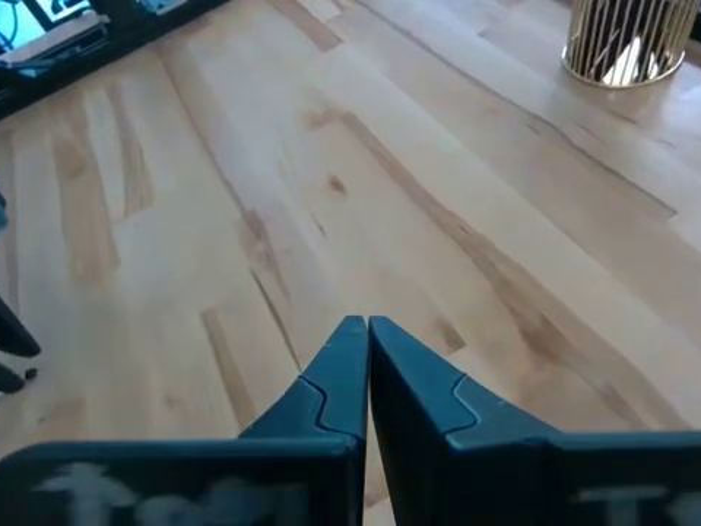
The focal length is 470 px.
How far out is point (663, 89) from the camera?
33.3cm

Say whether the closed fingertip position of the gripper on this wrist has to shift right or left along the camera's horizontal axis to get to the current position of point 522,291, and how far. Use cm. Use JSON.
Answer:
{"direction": "right", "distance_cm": 9.1}

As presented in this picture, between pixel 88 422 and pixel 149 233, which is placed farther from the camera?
pixel 149 233

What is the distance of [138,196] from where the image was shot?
394 mm

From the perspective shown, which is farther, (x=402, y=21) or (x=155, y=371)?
(x=402, y=21)

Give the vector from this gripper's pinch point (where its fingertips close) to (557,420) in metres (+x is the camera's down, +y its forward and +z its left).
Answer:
(0.059, 0.125, -0.094)

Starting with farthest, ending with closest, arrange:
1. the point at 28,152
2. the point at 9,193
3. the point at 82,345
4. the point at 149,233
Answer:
the point at 28,152
the point at 9,193
the point at 149,233
the point at 82,345

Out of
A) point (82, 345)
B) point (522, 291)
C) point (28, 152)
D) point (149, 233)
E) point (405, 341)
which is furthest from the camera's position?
point (28, 152)

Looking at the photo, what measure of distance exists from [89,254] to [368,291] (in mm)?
231

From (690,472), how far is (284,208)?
0.33m

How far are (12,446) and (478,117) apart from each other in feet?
1.27

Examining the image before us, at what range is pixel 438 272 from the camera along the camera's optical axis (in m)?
0.29

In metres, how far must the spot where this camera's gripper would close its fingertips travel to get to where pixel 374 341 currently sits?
0.02

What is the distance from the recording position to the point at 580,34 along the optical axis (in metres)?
0.34

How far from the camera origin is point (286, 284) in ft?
1.02

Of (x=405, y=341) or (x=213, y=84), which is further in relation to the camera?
(x=213, y=84)

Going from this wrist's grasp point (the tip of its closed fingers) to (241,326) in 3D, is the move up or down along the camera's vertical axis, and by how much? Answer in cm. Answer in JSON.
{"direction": "down", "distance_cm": 2.3}

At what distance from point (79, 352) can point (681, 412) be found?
35.1 centimetres

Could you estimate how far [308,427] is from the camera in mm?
60

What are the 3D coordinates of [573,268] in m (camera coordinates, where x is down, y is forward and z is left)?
(0.003, 0.276, -0.126)

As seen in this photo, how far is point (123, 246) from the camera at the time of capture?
0.36m

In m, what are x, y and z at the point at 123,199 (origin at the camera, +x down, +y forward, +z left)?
(-0.054, 0.397, 0.194)

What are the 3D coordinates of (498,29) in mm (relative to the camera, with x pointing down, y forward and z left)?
(-201, 412, -127)

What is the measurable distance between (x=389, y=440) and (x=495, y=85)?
350 mm

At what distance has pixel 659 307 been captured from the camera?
0.833 feet

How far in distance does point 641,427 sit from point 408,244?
0.16 metres

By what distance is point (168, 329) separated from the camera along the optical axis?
0.31 meters
